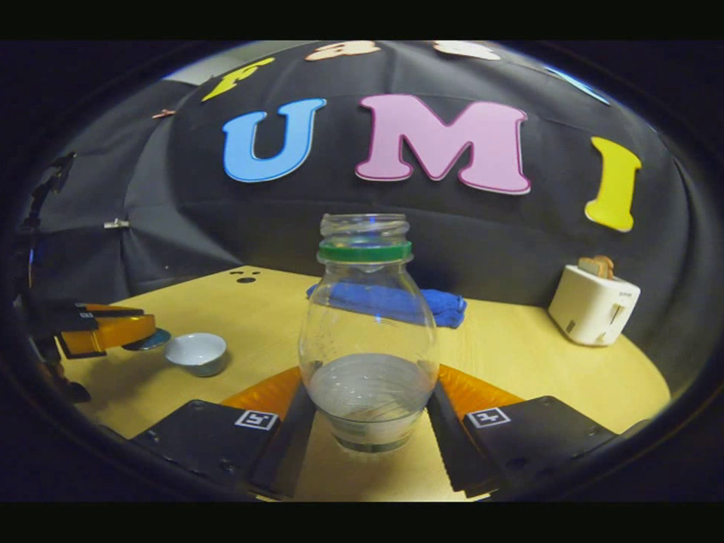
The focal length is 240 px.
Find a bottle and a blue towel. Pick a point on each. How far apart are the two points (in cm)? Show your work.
Bottle: at (369, 359), depth ≈ 8.7 cm
Blue towel: at (385, 300), depth ≈ 8.8 cm
Difference across the image ≈ 2.7 cm
Depth difference = 8.8 - 8.7 = 0.1 cm
Total distance = √(difference across the image² + depth difference²) = √(2.7² + 0.1²) = 2.7 cm
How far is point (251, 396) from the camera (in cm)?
9.2
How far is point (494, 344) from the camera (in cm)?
32.8
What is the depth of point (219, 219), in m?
0.558
